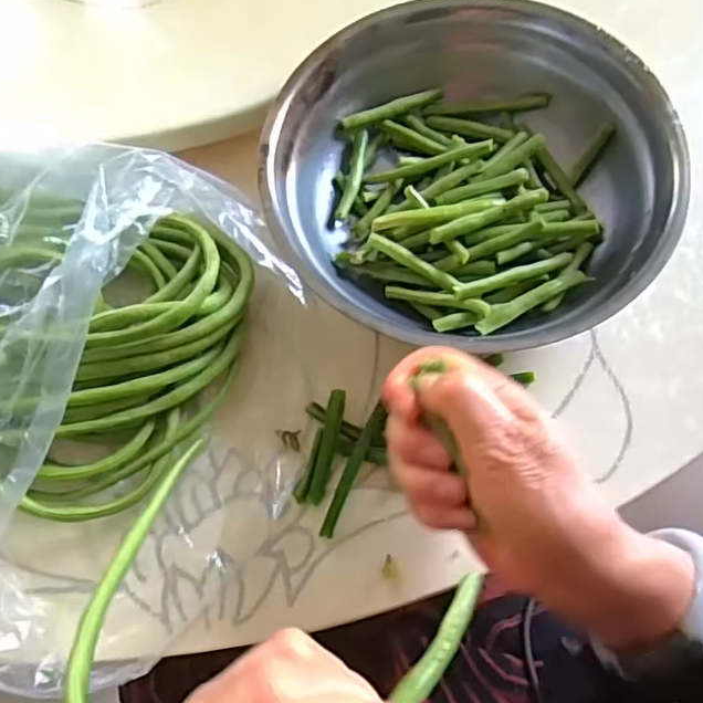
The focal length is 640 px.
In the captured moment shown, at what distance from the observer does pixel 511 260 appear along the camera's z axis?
1.207 ft

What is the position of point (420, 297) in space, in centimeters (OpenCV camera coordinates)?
(3.9, -3.0, 36.4)

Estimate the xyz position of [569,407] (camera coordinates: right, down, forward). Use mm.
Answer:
(120, 31, 352)

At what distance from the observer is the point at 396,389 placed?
0.935 ft

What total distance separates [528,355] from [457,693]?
0.773ft

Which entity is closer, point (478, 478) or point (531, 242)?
point (478, 478)

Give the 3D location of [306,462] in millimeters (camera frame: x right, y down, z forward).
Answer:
(-25, 61, 351)

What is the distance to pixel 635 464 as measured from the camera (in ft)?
1.104

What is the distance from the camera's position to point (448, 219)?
0.363 metres

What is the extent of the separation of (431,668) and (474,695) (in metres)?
0.248

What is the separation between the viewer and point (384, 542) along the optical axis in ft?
1.086

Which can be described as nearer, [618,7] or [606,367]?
[606,367]

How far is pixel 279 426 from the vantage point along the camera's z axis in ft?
1.182

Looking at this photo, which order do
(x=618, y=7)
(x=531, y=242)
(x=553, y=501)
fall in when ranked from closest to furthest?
(x=553, y=501), (x=531, y=242), (x=618, y=7)

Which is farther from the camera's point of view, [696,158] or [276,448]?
[696,158]

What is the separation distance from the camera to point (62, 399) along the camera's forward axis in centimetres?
31.2

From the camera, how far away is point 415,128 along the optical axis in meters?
0.415

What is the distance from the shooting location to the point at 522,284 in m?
0.362

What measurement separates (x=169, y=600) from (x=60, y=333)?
14.8 cm

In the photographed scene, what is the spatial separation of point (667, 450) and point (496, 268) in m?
0.135

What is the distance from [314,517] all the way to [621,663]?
0.520ft

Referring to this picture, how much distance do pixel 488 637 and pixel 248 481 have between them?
235 millimetres

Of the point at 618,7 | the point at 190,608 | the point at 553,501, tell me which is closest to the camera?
the point at 553,501
